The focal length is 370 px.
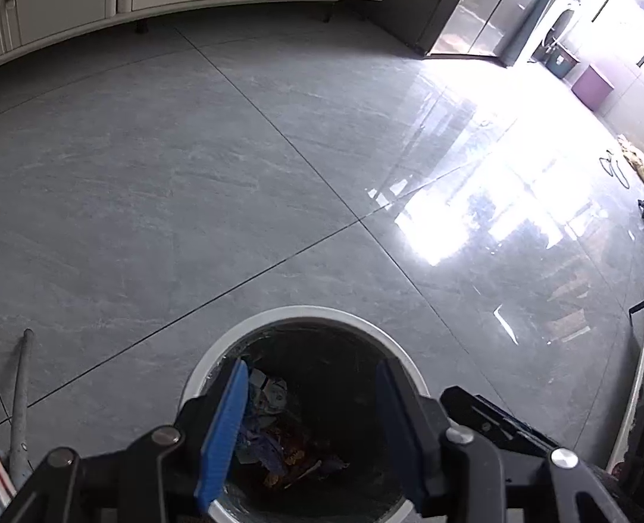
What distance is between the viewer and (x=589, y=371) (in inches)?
33.27

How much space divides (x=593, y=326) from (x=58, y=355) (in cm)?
141.7

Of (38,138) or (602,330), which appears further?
(602,330)

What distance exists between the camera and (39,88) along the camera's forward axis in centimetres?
72.6

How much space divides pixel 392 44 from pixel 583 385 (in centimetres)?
154.5

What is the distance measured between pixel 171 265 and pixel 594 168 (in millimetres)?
2268

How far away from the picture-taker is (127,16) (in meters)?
0.791

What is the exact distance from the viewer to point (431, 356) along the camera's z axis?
0.700 meters

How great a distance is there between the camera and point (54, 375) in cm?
45.1

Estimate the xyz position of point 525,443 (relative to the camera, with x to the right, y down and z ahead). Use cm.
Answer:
(9.6, 8.4, 13.6)

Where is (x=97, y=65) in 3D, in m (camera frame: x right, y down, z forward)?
(-0.670, -0.601, 0.835)

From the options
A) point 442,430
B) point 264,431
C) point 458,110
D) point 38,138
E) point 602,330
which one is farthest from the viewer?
point 458,110

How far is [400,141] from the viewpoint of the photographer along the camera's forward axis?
3.391ft

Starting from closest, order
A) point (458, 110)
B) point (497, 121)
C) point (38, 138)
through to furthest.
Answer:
point (38, 138)
point (458, 110)
point (497, 121)

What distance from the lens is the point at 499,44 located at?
1.753 m

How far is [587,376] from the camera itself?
2.731 ft

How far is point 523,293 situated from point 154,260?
904mm

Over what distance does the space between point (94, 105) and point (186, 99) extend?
25.2 centimetres

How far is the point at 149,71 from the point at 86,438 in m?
0.951

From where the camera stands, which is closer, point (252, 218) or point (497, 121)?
point (252, 218)

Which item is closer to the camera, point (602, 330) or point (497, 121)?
point (602, 330)

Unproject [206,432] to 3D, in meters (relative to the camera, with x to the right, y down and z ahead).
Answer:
(-0.028, 0.041, 0.078)

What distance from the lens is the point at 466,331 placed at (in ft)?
2.497
